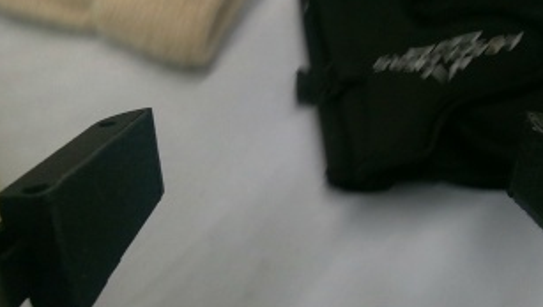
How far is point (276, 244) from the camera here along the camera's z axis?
0.138m

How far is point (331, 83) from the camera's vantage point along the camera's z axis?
146mm

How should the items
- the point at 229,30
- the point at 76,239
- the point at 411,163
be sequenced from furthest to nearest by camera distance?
the point at 229,30, the point at 411,163, the point at 76,239

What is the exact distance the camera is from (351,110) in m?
0.139

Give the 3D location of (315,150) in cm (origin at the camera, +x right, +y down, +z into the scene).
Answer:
(1.8, -0.1, 15.4)

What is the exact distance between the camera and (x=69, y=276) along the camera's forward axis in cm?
6.4

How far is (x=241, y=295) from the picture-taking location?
13.1 cm

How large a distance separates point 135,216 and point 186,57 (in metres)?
0.095

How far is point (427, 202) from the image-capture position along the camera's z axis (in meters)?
0.145

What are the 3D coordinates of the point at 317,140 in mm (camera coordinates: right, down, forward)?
(19, -6, 156)

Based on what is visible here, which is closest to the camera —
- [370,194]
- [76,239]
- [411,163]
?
[76,239]

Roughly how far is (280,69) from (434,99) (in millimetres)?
70

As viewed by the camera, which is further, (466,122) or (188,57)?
(188,57)

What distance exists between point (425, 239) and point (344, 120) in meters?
0.054

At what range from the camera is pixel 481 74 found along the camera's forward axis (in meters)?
0.126

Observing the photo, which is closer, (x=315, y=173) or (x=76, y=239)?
(x=76, y=239)

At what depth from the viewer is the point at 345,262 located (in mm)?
136

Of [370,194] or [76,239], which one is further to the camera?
[370,194]

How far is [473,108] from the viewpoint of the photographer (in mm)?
124

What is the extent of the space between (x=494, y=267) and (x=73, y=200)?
13.7 cm

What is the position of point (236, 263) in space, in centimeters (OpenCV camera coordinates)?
(-1.2, 3.8, 13.6)

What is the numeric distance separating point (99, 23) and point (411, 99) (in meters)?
0.130
